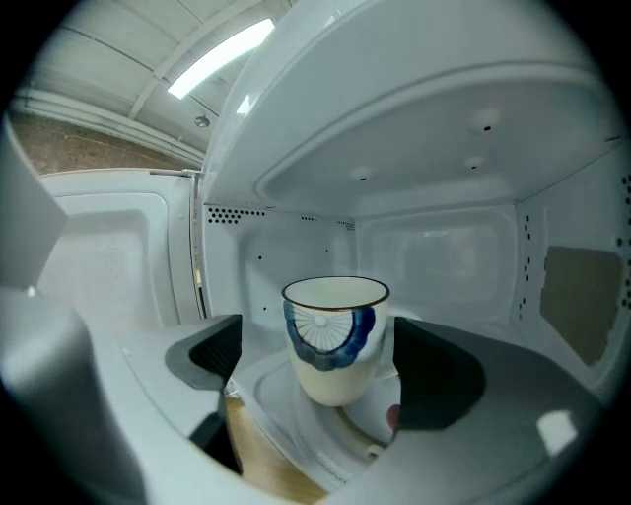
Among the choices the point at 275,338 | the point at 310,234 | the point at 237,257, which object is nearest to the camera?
the point at 237,257

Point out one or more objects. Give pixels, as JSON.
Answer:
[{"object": "glass turntable", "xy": [287, 408]}, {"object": "cup", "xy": [333, 339]}]

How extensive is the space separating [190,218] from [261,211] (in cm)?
7.1

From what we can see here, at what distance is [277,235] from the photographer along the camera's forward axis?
175 mm

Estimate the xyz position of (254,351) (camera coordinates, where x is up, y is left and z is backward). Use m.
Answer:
(-0.109, 0.066, -0.135)

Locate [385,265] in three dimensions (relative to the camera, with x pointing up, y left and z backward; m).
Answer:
(-0.029, -0.128, -0.259)

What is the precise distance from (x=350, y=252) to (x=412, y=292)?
135 mm

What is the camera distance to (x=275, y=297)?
0.564 ft

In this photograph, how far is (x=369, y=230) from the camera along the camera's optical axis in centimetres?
28.1

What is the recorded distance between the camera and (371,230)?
0.910 feet

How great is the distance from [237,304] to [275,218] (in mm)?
103

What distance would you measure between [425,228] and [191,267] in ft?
0.99

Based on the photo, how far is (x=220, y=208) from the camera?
0.390 feet

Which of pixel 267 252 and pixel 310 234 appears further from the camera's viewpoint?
pixel 310 234

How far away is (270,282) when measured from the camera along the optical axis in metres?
0.17

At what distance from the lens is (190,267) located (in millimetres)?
106

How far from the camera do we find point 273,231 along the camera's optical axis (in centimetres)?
17.0

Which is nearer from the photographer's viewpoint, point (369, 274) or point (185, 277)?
point (185, 277)
